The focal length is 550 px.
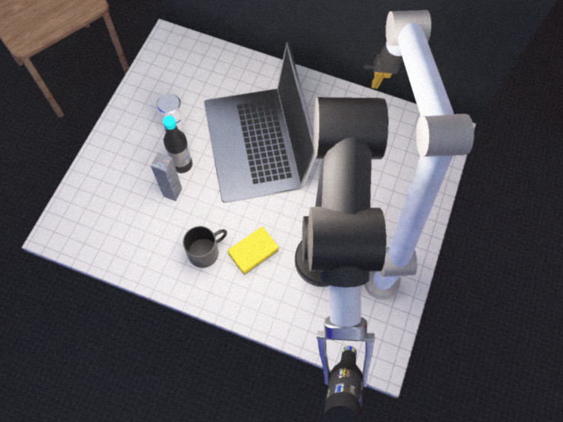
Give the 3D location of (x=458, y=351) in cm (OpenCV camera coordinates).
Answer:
(72.1, 57.0, 224.7)

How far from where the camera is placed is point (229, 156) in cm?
156.0

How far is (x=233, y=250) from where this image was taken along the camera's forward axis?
1.433 m

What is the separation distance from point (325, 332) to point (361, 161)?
0.301 metres

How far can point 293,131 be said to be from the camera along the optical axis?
1.521 metres

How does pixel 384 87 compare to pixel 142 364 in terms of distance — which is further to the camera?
pixel 142 364

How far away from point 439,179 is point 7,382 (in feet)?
6.337

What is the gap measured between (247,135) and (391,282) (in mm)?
589

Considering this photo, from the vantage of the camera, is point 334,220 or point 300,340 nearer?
point 334,220

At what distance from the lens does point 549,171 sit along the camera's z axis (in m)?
2.571

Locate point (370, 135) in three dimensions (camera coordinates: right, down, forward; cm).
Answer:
(15.1, -12.8, 93.0)

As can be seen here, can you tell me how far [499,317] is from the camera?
90.73 inches

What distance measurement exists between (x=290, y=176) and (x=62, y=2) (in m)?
1.430

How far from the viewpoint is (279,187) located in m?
1.527

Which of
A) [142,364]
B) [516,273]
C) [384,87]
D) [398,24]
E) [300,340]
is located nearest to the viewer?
[398,24]

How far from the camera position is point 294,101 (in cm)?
146.9

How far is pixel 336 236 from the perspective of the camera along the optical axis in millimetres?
878
